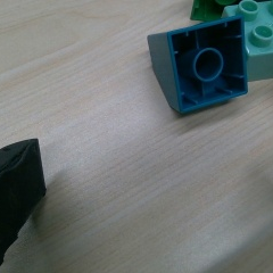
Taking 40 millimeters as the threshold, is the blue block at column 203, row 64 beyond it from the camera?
Yes
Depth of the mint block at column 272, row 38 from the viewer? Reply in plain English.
Approximately 99 millimeters.
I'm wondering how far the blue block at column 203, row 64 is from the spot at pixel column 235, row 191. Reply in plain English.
That's roughly 54 millimeters.
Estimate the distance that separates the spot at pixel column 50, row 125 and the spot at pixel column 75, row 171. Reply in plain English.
Approximately 25 millimeters.
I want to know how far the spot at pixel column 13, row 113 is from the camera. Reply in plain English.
Roughly 113 millimeters from the viewpoint.
